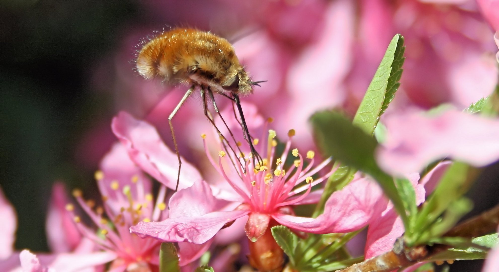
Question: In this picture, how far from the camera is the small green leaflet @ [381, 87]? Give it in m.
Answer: Relative to the camera, the small green leaflet @ [381, 87] sits at a depth of 0.06 meters.

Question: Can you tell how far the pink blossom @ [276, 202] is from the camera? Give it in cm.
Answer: Looking through the camera, the pink blossom @ [276, 202] is about 7 centimeters away.

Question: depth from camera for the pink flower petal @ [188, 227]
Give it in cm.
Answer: The pink flower petal @ [188, 227] appears at a camera distance of 6 centimeters.

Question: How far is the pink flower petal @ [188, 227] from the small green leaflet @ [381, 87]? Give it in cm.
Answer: The vector from the pink flower petal @ [188, 227] to the small green leaflet @ [381, 87] has a length of 2 centimeters.

